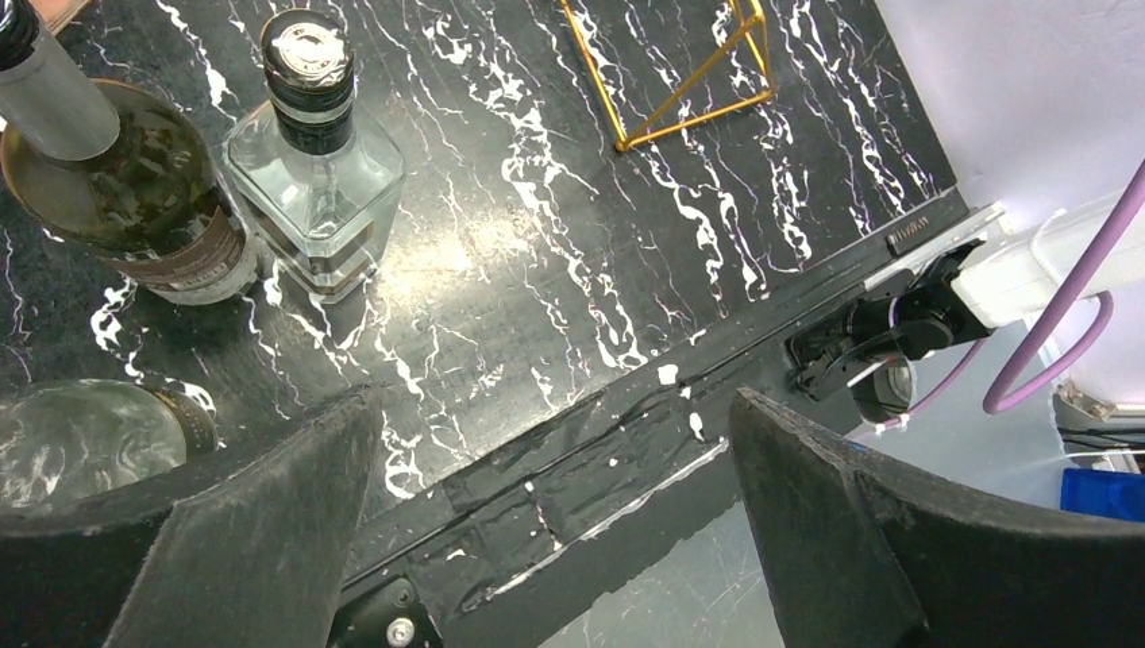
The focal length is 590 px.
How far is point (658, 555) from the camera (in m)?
0.506
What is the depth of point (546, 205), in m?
0.515
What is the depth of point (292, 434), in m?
0.105
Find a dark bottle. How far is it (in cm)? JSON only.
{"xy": [108, 169], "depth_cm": 22.4}
